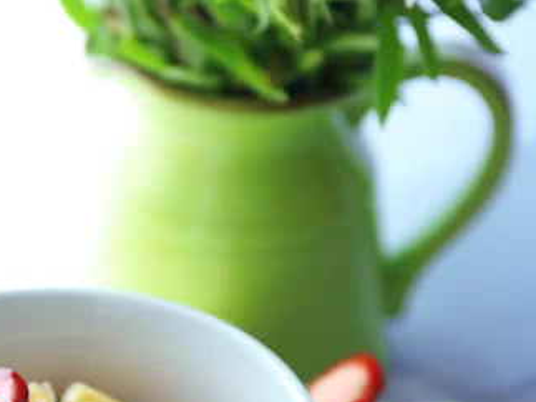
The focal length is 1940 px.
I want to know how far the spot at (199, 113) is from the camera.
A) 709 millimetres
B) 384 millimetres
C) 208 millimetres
A
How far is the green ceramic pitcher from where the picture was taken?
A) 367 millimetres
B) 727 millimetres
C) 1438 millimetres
B
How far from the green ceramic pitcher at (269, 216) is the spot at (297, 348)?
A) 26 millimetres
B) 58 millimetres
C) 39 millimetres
B
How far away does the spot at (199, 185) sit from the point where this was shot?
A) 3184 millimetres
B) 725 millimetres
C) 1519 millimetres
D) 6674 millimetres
B
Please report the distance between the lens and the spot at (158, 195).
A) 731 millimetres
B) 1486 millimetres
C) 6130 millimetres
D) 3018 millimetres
A
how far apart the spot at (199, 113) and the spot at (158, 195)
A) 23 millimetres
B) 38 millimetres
B
